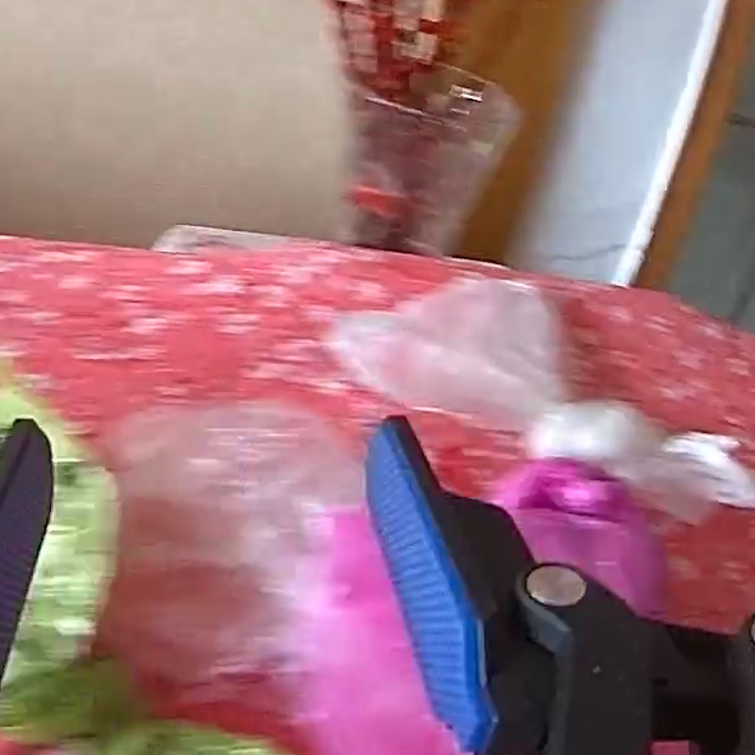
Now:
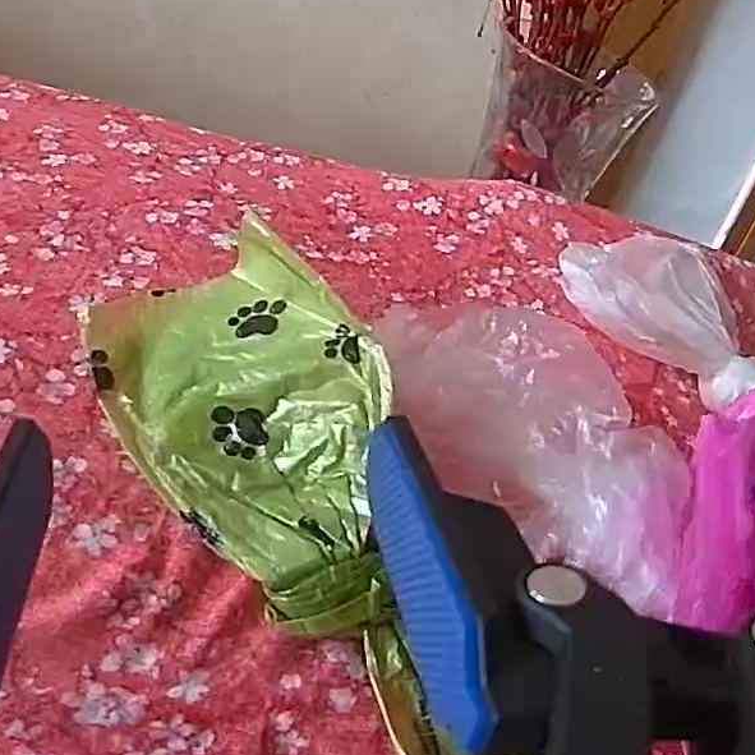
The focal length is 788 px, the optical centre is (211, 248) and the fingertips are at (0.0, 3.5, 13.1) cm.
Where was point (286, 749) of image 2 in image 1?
out of view
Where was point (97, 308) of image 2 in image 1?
out of view
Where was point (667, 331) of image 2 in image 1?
[480, 387]
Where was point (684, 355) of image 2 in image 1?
[496, 412]
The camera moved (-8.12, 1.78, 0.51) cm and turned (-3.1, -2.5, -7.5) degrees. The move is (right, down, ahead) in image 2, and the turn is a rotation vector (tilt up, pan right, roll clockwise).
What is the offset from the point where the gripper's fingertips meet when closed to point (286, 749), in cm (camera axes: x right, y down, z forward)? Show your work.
Same point in image 1: out of view, so can't triangulate
Depth by eye ≈ 15.4 cm
Right of the camera ≈ 1.7 cm
Down from the camera ≈ 11.5 cm
From the fingertips = (right, down, depth) - fingertips = (1.7, 11.5, 15.4) - (0.0, 3.5, 13.1) = (1.7, 8.0, 2.3) cm
Between the fingers? no
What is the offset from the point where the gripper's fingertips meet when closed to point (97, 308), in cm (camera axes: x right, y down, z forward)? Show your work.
Same point in image 1: out of view, so can't triangulate
Depth by eye ≈ 24.4 cm
Right of the camera = (x - centre x) * depth / focal length = (97 - 211) * 24.4 / 788 = -3.5 cm
Down from the camera = (y - centre y) * depth / focal length = (308 - 248) * 24.4 / 788 = 1.9 cm
From the fingertips = (right, down, depth) - fingertips = (-3.5, 1.9, 24.4) - (0.0, 3.5, 13.1) = (-3.5, -1.6, 11.3) cm
Between the fingers? no
